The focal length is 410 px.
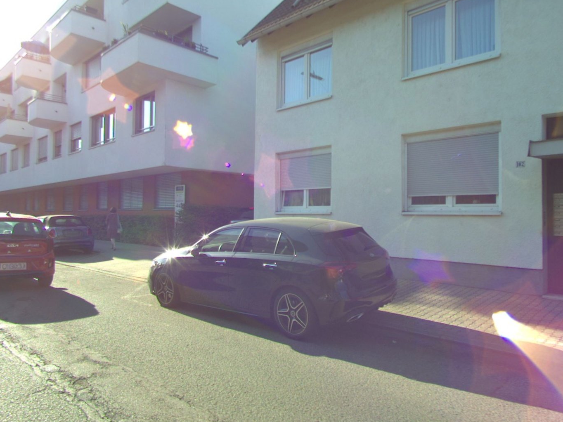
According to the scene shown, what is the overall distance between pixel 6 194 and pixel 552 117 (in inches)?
1452

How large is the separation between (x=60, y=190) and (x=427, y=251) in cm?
2323

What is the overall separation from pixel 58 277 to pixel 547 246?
8.72 m

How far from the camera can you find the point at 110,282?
11.0m

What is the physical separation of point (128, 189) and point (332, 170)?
14503mm

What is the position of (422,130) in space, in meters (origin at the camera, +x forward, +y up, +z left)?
(8.15, 1.58, -2.84)

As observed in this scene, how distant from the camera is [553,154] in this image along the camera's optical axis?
5.92 meters

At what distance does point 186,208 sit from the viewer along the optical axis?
16.9m

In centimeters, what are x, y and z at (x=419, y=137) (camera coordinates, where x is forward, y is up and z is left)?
(817, 145, -279)

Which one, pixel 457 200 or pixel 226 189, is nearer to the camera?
pixel 457 200

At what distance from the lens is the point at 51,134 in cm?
2462

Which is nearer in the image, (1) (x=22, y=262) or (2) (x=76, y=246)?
(1) (x=22, y=262)

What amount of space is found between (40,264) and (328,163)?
6339 mm

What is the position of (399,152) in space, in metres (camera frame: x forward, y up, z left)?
(8.49, 1.19, -2.47)

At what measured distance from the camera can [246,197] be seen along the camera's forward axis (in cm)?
1892

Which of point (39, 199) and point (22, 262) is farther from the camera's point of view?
point (39, 199)

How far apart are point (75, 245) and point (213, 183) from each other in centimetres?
563

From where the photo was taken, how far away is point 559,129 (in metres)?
6.69

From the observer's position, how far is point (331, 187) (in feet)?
32.6

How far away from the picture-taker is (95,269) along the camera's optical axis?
533 inches

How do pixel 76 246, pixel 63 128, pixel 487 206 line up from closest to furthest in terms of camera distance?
pixel 487 206 → pixel 76 246 → pixel 63 128

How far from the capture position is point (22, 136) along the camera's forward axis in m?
27.6

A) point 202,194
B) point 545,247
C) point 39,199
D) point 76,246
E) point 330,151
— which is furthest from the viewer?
point 39,199
